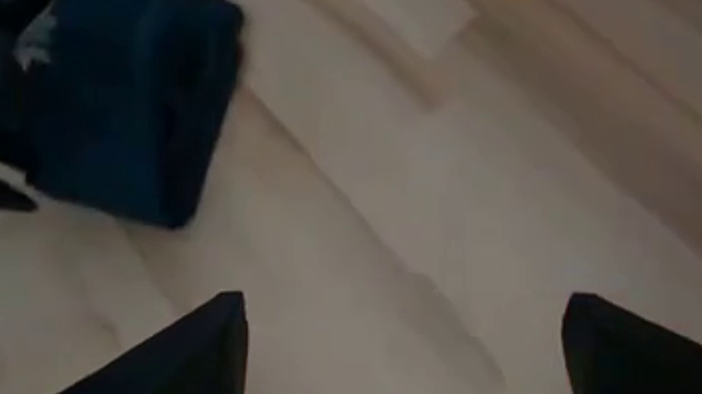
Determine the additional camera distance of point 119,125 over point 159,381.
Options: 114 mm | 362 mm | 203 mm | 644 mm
362 mm

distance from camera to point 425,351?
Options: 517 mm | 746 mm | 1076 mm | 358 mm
358 mm

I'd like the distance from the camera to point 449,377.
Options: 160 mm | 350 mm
350 mm

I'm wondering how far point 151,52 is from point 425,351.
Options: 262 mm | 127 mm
262 mm

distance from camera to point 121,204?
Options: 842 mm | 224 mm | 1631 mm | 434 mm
434 mm

